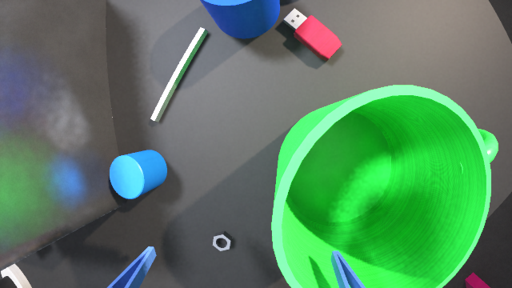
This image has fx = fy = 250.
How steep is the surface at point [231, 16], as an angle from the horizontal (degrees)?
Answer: 90 deg
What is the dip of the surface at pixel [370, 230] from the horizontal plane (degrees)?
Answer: 90 deg
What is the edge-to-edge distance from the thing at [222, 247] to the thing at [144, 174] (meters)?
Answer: 0.055 metres
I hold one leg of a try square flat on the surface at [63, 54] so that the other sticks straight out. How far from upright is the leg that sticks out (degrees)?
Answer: 90 deg
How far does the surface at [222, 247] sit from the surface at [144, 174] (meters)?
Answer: 0.079 metres
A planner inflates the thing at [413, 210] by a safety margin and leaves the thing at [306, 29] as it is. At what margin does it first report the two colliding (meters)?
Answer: 0.031 metres
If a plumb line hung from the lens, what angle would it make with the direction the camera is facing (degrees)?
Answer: 8 deg
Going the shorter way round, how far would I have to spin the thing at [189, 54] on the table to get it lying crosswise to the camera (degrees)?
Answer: 60 deg
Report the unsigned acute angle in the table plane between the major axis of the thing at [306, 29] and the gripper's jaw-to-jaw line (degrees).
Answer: 43 deg
